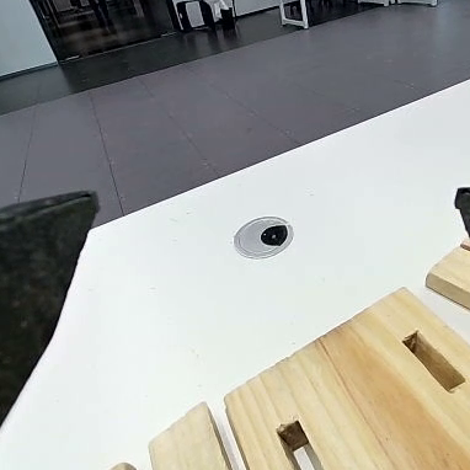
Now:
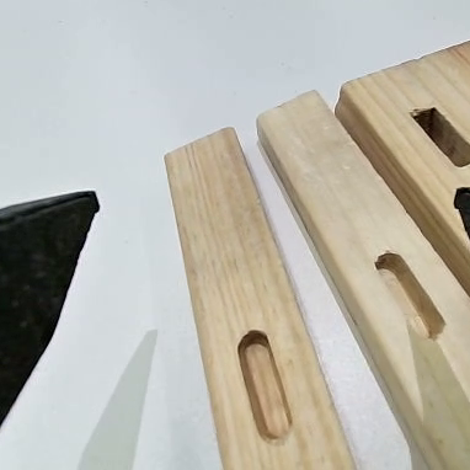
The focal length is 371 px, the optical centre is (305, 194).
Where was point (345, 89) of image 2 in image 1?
[226, 401]
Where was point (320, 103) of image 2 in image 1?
[205, 420]
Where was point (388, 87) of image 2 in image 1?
[261, 397]
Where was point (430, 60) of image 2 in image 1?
[299, 358]
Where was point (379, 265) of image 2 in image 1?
out of view
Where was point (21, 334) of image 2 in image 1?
on the gripper
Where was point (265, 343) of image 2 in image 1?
out of view
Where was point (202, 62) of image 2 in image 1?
[122, 357]
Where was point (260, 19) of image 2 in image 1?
[181, 297]
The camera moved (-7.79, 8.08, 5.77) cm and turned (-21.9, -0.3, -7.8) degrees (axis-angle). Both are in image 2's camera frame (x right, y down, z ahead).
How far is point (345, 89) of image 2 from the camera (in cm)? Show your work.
Match in image 1: (226, 401)
Lens distortion: small
With the camera's turn undone = (226, 401) rotated by (21.9, 0.3, 7.8) degrees = (222, 231)
Shift in y = 231 − 89 = 142 px
Pixels from centre = 231 − 194 = 37 px
Depth = (focal length × move down − pixels from centre × move ahead) ÷ shift = (371 × 8.08 − 37 × 5.77) ÷ 142 = (2997.68 − 213.49) ÷ 142 = 2784.19 ÷ 142 = 19.6 cm
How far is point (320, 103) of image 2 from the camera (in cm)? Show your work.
Match in image 1: (205, 420)
Lens distortion: small
With the camera's turn undone = (205, 420) rotated by (21.9, 0.3, 7.8) degrees = (203, 243)
Shift in y = 243 − 103 = 140 px
Pixels from centre = 243 − 194 = 49 px
Depth = (focal length × move down − pixels from centre × move ahead) ÷ shift = (371 × 8.08 − 49 × 5.77) ÷ 140 = (2997.68 − 282.73) ÷ 140 = 2714.95 ÷ 140 = 19.4 cm
